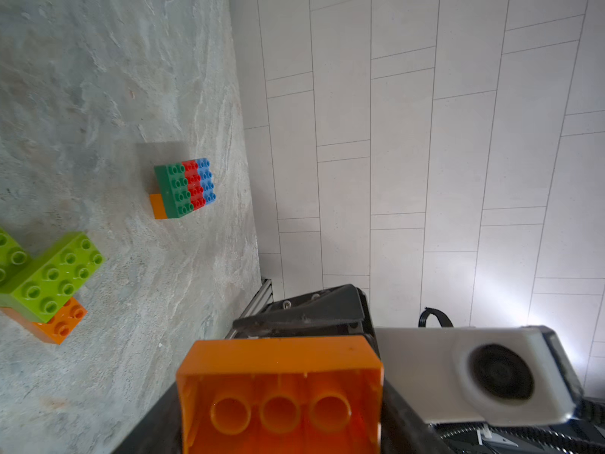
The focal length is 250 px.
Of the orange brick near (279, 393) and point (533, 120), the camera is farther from point (533, 120).
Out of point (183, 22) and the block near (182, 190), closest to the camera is the block near (182, 190).
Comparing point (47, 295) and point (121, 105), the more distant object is point (121, 105).
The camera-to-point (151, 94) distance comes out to 12.7 in.
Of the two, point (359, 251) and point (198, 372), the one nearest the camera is point (198, 372).
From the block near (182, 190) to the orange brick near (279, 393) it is 12.2 in.
